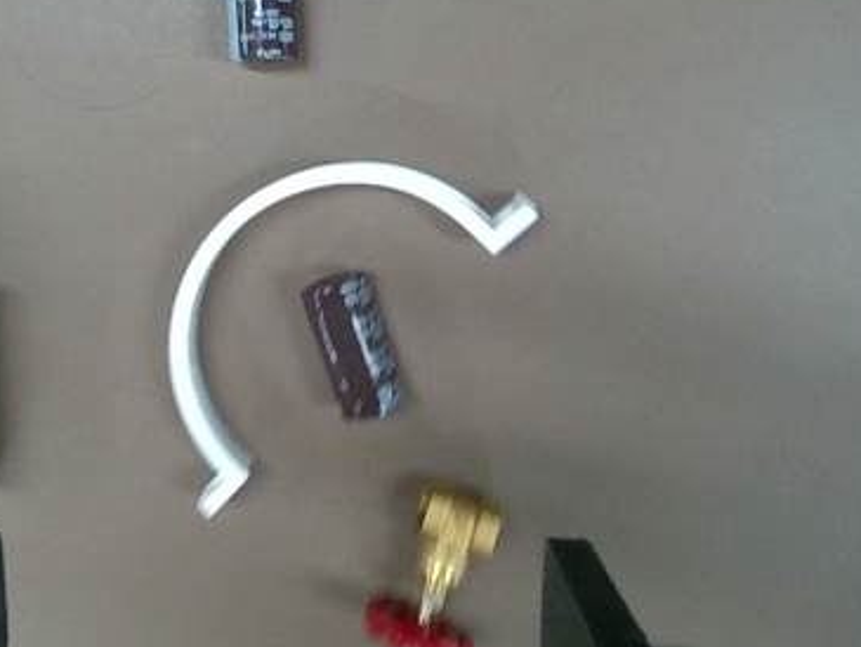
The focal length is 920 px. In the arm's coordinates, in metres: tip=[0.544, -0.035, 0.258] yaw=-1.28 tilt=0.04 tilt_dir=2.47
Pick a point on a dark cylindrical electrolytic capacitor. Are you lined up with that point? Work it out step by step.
Dark cylindrical electrolytic capacitor: at (347, 319)
Going straight down, the gripper lands at: (324, 324)
Error right in the image ≈ 0.010 m
Error up in the image ≈ 0.002 m
Image right, in the arm's axes = (cos(yaw), sin(yaw)) = (cos(-1.28), sin(-1.28)) = (0.287, -0.958)
Image up, in the arm's axes = (-sin(yaw), cos(yaw)) = (0.958, 0.287)
Move = error right × image right + error up × image up = 0.010 × (0.287, -0.958) + 0.002 × (0.958, 0.287) = (0.005, -0.009) m
Target = tip + move = (0.544, -0.035) + (0.005, -0.009) = (0.549, -0.044) m
Length of the move = √(0.005² + (-0.009)²) = 0.010 m
Lined up (within 0.02 m)? 0.010 < 0.02, so yes
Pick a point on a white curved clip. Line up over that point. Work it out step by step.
White curved clip: at (498, 230)
Going straight down, the gripper lands at: (324, 324)
Error right in the image ≈ 0.075 m
Error up in the image ≈ 0.041 m
Image right, in the arm's axes = (cos(yaw), sin(yaw)) = (cos(-1.28), sin(-1.28)) = (0.287, -0.958)
Image up, in the arm's axes = (-sin(yaw), cos(yaw)) = (0.958, 0.287)
Move = error right × image right + error up × image up = 0.075 × (0.287, -0.958) + 0.041 × (0.958, 0.287) = (0.061, -0.060) m
Target = tip + move = (0.544, -0.035) + (0.061, -0.060) = (0.605, -0.095) m
Length of the move = √(0.061² + (-0.060)²) = 0.086 m
Already lined up (within 0.02 m)? 0.086 ≥ 0.02, so no
